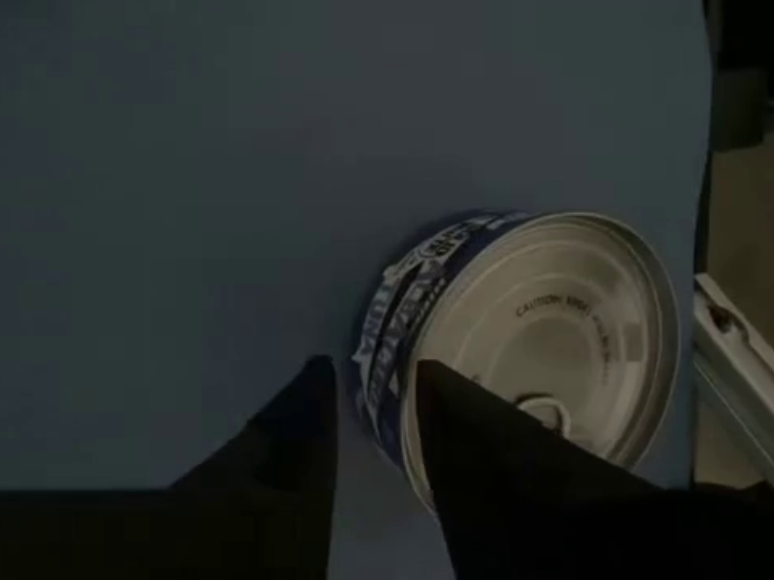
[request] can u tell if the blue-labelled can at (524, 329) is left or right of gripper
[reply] right
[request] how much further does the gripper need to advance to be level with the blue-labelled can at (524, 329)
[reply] 17 millimeters
